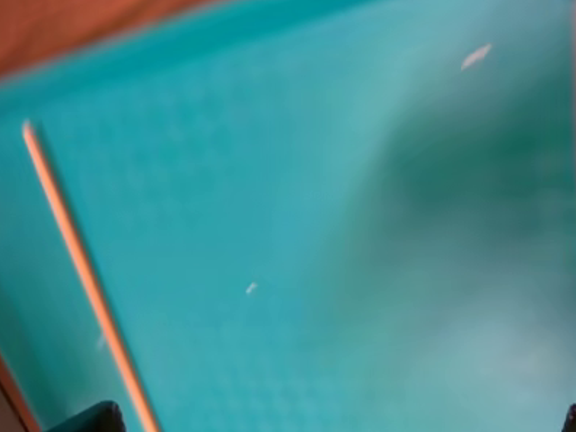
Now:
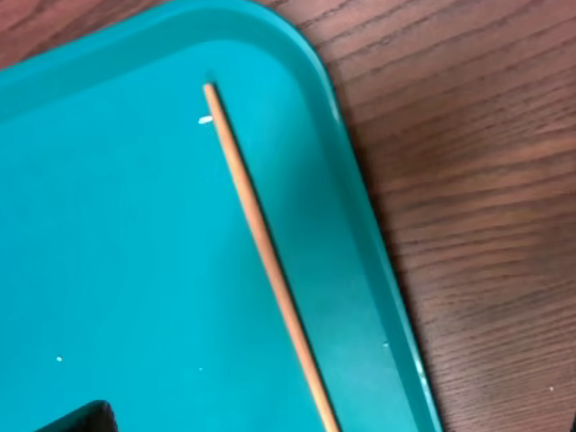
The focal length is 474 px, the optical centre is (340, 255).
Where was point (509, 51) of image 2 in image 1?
out of view
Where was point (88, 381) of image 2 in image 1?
[263, 314]
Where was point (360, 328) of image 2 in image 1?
[572, 315]
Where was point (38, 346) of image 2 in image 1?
[225, 271]
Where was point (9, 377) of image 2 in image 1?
[190, 295]
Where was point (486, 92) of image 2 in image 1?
out of view
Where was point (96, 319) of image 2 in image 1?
[288, 254]
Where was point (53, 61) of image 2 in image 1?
out of view
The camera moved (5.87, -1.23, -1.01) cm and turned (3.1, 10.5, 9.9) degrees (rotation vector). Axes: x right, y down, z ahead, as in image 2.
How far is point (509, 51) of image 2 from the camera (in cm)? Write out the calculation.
In image 1: out of view, so can't triangulate
Estimated depth ≈ 18.7 cm
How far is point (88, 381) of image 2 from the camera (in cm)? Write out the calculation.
In image 1: (263, 314)
Lens distortion: small
Corrected for the turn = (263, 314) rotated by (-3.1, -10.5, -9.9) degrees = (184, 364)
Disparity in x = 184 - 88 = 96 px
Pixels from centre = 184 - 340 = -156 px
Depth = (focal length * move right - pixels from centre * move ahead) / disparity = (474 * 5.87 - (-156) * (-1.01)) / 96 = (2782.38 - 157.56) / 96 = 2624.82 / 96 = 27.3 cm
